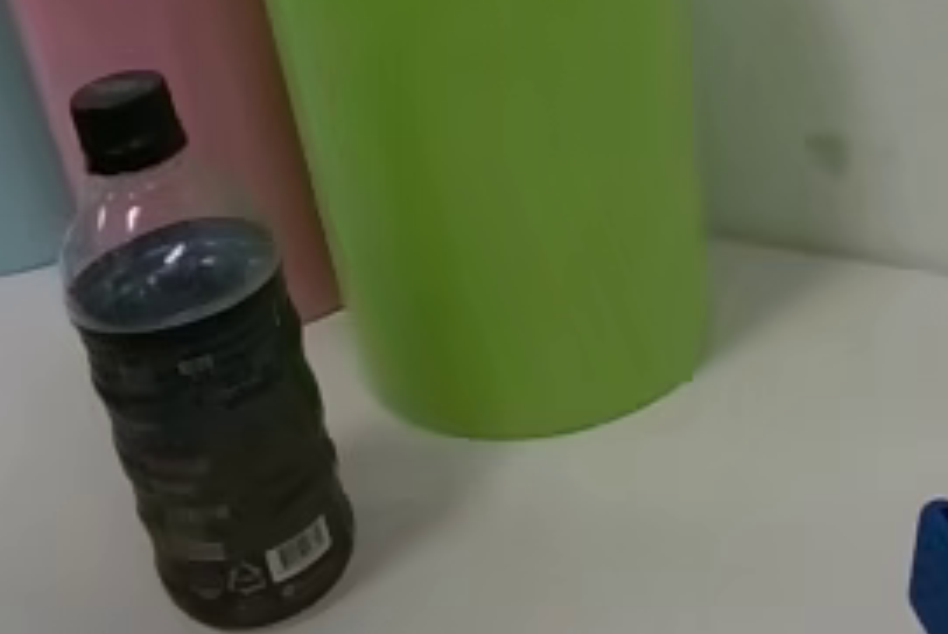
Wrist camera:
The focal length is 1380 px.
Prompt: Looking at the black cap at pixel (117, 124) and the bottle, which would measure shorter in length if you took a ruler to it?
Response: the black cap

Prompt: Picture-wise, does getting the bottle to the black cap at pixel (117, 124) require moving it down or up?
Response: up

